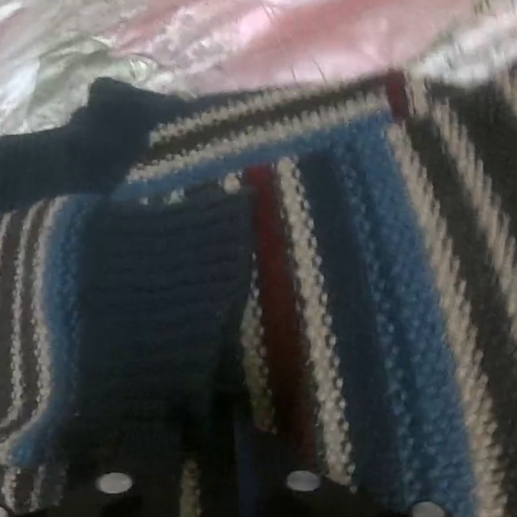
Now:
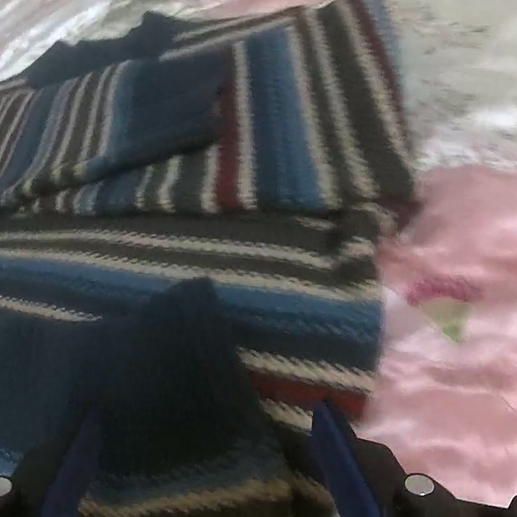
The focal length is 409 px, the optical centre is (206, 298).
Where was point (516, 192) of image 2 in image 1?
out of view
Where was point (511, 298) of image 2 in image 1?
out of view
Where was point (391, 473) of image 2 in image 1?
on the gripper
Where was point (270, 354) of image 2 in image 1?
out of view
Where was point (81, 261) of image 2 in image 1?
out of view
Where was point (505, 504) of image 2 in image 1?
out of view
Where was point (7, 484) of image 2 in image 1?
on the gripper
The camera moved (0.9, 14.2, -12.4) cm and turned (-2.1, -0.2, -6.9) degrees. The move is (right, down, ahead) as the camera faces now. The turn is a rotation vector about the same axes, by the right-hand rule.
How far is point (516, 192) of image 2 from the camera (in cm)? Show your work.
Same point in image 1: out of view, so can't triangulate
Depth by eye ≈ 15.6 cm
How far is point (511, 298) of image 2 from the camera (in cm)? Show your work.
Same point in image 1: out of view, so can't triangulate
Depth by eye ≈ 14.4 cm
